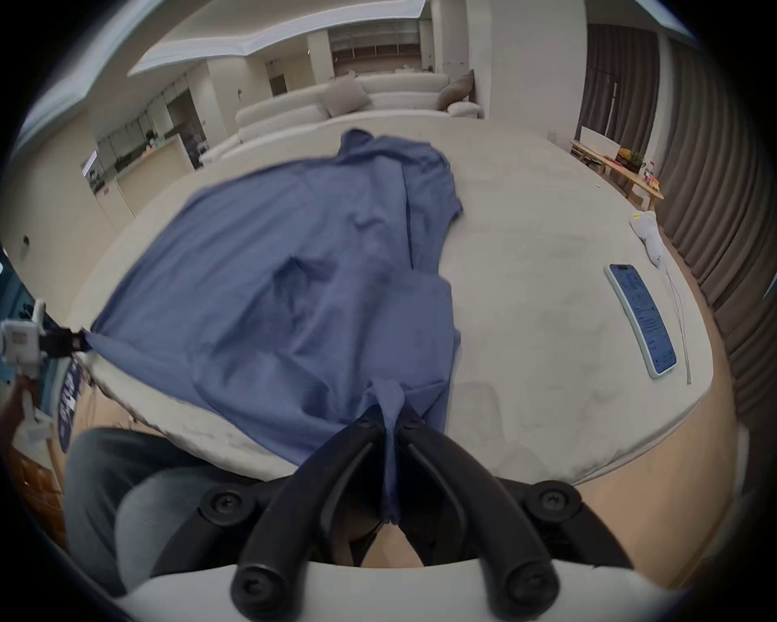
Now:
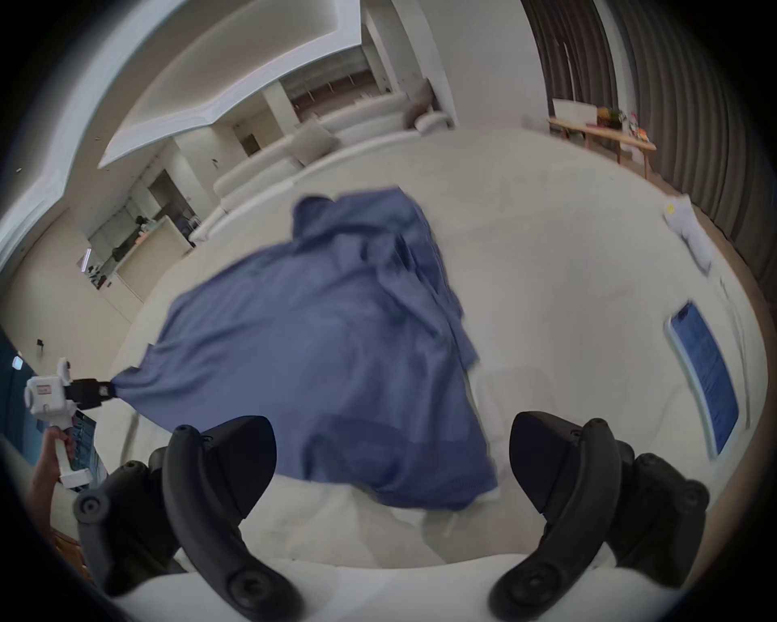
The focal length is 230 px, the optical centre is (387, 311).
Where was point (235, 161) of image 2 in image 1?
[262, 96]
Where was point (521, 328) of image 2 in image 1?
[500, 224]
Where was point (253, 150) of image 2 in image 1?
[281, 90]
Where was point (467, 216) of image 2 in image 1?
[478, 171]
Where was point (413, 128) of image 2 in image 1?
[445, 110]
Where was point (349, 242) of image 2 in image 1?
[391, 163]
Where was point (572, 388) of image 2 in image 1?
[529, 257]
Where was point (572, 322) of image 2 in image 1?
[534, 232]
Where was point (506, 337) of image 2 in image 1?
[491, 225]
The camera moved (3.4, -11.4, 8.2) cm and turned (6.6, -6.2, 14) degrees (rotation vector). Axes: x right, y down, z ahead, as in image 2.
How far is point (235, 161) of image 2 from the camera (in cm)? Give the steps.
In image 1: (262, 96)
Lens distortion: too large to triangulate
Depth ≈ 432.7 cm
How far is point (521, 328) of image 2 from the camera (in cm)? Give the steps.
In image 1: (500, 224)
Lens distortion: too large to triangulate
Depth ≈ 14.4 cm
